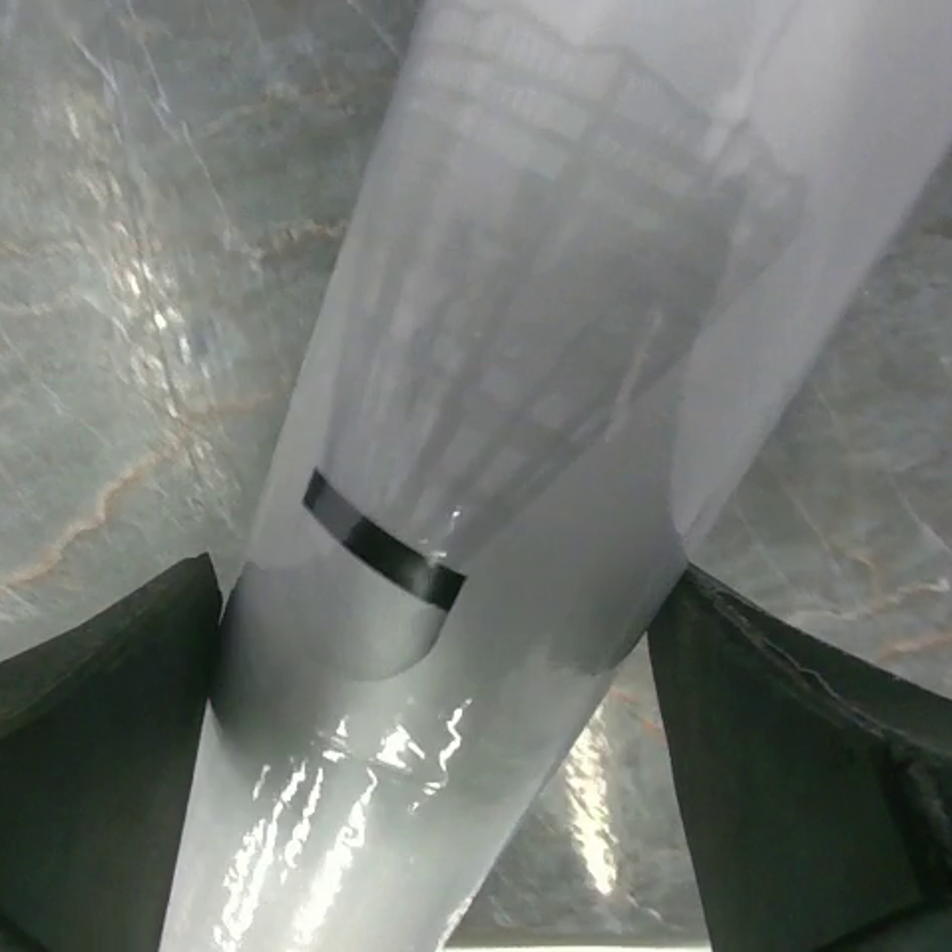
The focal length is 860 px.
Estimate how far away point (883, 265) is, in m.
0.148
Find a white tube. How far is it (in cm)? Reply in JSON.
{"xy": [654, 160], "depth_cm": 9.4}
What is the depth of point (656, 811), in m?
0.214
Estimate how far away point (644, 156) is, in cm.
9.4
